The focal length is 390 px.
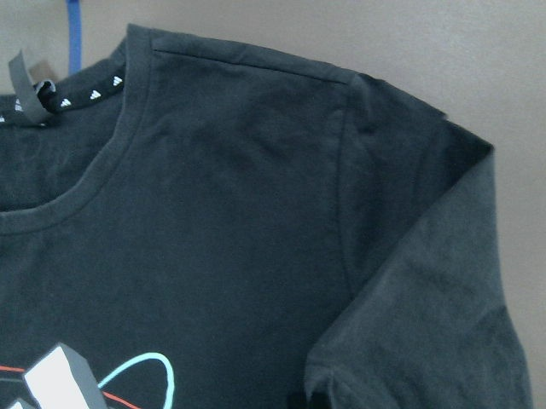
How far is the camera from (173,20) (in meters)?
0.254

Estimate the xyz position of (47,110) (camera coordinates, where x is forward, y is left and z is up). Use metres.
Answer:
(0.265, 0.152, 0.063)

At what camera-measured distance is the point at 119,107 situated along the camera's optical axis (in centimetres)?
26.1

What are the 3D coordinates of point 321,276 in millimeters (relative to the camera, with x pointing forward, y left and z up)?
(221, -26, -41)

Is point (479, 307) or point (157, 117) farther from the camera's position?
point (157, 117)

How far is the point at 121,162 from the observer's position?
25.7cm

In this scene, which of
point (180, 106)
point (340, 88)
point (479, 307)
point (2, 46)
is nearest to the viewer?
point (479, 307)

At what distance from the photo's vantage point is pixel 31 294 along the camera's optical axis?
26.7 centimetres

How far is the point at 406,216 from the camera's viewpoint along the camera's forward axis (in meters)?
0.213

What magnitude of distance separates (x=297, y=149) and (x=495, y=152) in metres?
0.106

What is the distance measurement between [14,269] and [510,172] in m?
0.315

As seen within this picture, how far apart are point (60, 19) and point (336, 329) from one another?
27.4 cm

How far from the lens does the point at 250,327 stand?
231mm

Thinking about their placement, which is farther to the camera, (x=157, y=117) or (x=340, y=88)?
(x=157, y=117)

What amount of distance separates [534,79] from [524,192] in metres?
0.060

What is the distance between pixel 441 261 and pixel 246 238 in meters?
0.108

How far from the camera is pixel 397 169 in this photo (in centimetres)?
21.7

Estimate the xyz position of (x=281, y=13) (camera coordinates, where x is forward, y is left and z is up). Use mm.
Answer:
(239, -4, 115)

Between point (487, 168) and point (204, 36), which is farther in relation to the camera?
point (204, 36)

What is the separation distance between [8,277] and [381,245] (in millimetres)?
249

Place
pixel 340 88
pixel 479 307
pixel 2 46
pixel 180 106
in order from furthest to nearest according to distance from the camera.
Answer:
pixel 2 46 → pixel 180 106 → pixel 340 88 → pixel 479 307

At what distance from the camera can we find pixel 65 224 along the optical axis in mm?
262

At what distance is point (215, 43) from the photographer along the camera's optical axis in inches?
9.63
